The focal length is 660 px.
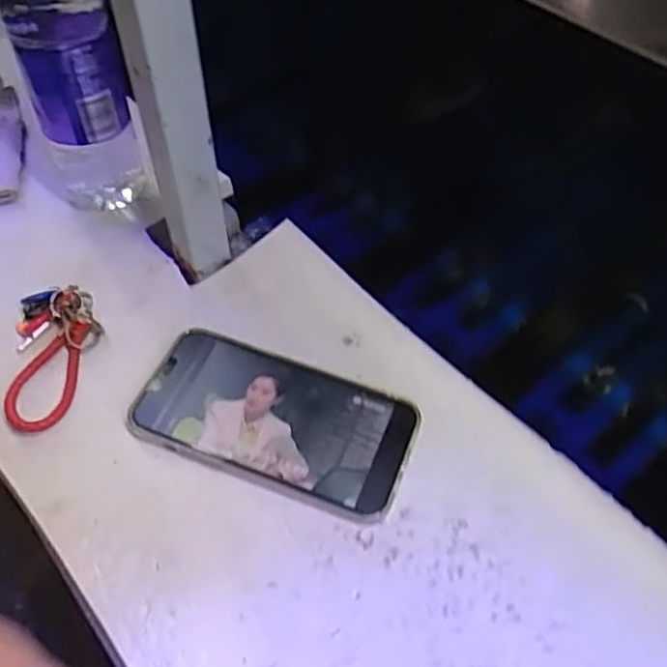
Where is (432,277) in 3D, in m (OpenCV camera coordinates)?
(0.087, -0.049, 0.583)

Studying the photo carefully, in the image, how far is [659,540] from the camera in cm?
36.0

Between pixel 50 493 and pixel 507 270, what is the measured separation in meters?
0.394

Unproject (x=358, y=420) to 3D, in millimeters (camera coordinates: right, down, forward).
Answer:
(15, 51, 393)

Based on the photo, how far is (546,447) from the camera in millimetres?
393

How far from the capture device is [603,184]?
22.14 inches

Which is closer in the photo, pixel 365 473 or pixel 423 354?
pixel 365 473

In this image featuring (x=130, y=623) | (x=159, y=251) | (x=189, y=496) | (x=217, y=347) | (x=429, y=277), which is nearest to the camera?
(x=130, y=623)

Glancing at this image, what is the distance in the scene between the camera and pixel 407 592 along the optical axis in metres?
0.343

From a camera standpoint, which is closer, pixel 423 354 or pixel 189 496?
pixel 189 496

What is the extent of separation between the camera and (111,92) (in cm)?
44.1

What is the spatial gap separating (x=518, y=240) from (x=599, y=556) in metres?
0.297

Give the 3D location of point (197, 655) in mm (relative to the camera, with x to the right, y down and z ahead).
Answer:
(-66, 157, 324)

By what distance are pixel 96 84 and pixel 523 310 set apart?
36.8cm

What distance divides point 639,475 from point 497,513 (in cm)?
15.0

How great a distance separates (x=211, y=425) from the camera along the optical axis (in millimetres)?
387

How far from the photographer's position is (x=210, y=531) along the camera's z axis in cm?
35.9

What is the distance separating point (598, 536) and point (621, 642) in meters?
0.053

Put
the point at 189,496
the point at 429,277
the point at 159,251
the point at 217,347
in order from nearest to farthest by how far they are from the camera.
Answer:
the point at 189,496 → the point at 217,347 → the point at 159,251 → the point at 429,277

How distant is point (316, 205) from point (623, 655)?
0.444m

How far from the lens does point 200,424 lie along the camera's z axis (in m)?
0.387

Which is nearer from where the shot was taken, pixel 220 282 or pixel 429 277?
pixel 220 282

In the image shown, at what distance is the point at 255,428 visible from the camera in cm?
38.7
